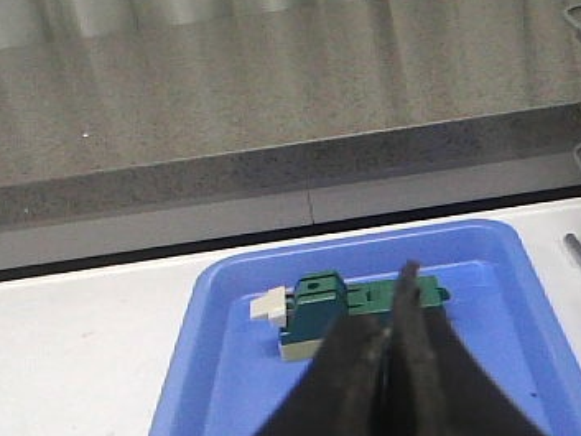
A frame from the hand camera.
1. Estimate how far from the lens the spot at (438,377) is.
Around 0.090 m.
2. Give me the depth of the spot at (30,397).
Around 0.626 m.
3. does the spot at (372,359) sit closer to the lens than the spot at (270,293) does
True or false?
True.
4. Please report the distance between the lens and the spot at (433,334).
Around 0.102 m.
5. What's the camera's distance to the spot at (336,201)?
Around 0.747 m.
